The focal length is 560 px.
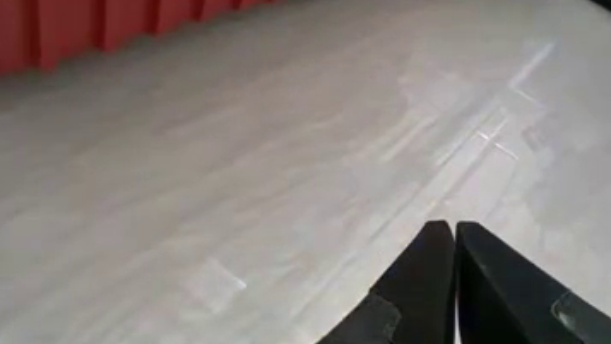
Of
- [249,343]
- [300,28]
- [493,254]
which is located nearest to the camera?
[493,254]

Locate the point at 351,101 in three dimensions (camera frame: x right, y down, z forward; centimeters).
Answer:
(3.1, -4.5, 35.6)

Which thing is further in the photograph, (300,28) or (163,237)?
(300,28)

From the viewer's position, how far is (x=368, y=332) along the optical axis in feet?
0.210

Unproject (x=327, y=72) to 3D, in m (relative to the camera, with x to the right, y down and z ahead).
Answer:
(0.016, -0.067, 0.375)

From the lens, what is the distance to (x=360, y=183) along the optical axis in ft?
0.998

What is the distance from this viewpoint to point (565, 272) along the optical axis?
291 mm

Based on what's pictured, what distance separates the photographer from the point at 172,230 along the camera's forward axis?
256mm

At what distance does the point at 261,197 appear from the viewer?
0.922ft

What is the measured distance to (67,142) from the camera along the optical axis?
0.279 metres

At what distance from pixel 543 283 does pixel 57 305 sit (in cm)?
19.4

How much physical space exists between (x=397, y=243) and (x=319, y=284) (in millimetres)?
50

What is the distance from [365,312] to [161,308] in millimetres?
175

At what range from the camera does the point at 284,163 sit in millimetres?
302

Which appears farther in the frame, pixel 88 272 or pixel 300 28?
pixel 300 28

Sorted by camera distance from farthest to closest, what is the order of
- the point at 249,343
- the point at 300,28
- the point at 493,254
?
the point at 300,28 > the point at 249,343 > the point at 493,254

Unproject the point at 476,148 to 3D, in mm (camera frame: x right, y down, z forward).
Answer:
(113, -16, 353)

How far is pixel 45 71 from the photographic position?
31.1 centimetres

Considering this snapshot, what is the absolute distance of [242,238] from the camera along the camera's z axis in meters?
0.260

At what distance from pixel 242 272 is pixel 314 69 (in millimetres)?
172

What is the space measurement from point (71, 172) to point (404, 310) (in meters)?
0.230

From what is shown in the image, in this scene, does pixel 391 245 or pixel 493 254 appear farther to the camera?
pixel 391 245

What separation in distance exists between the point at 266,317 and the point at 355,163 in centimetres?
11.2
